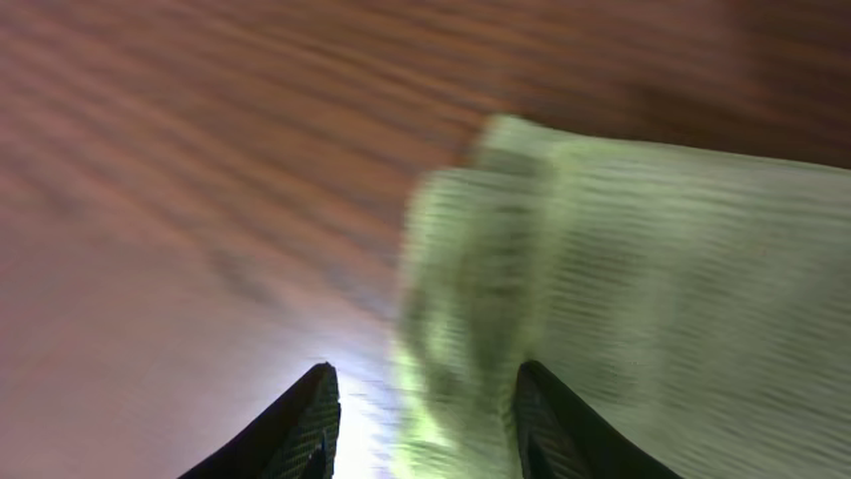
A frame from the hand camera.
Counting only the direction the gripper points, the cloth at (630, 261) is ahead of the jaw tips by 40 mm.
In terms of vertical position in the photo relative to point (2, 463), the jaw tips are further up.
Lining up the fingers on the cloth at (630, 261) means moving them 61 mm to the right and 12 mm up.
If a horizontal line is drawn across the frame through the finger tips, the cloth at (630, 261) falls above it.
